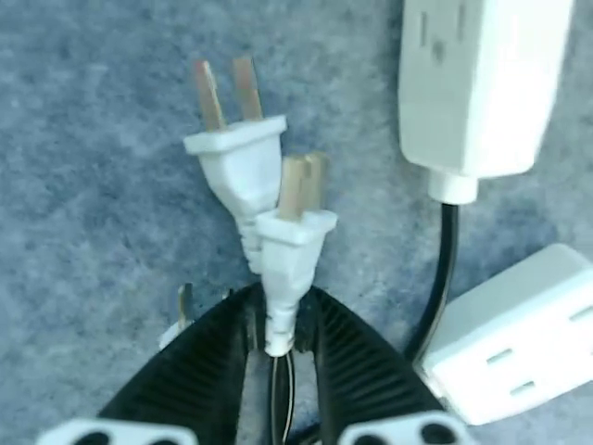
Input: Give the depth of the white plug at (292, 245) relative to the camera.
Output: About 94 mm.
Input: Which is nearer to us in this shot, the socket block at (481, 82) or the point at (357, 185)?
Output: The socket block at (481, 82).
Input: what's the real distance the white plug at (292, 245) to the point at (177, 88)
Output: About 50 mm.
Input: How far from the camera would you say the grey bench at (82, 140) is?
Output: About 109 mm.
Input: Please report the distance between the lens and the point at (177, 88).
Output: About 106 mm.
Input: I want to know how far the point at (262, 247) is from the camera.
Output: About 98 mm.
